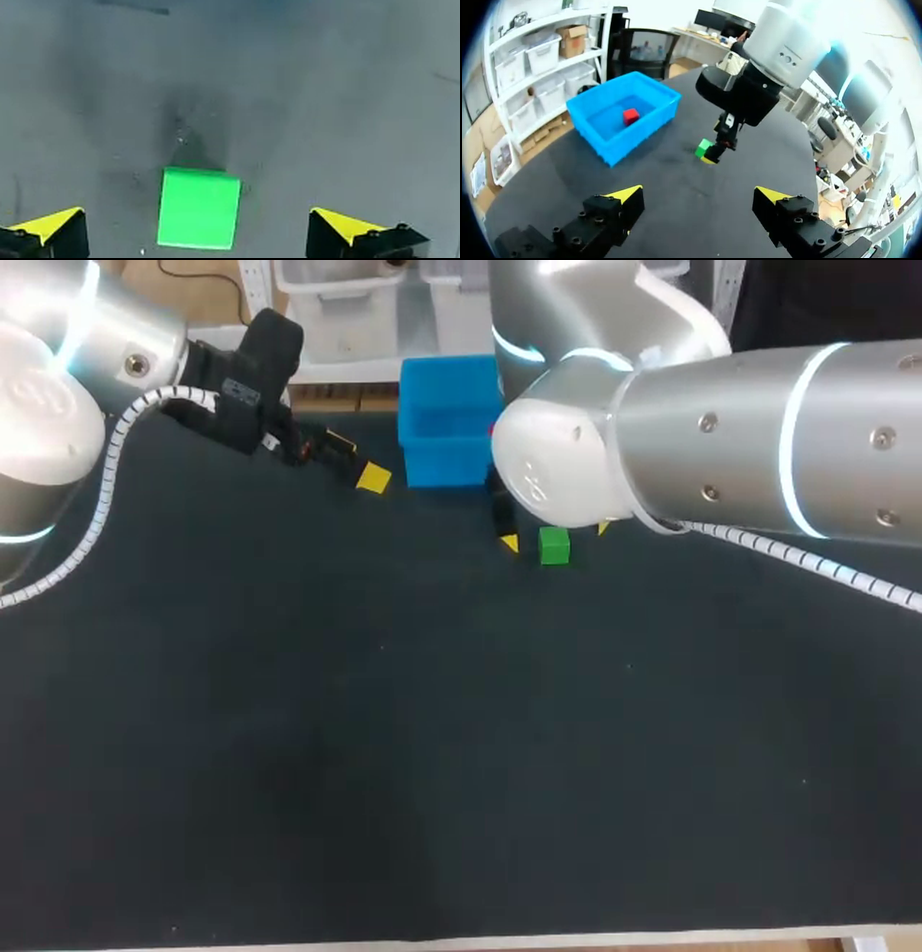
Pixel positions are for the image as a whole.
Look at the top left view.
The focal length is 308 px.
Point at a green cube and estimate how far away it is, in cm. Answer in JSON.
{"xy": [201, 208], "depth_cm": 10.8}
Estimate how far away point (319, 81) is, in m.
0.148
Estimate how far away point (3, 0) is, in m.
0.133
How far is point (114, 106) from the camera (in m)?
0.136
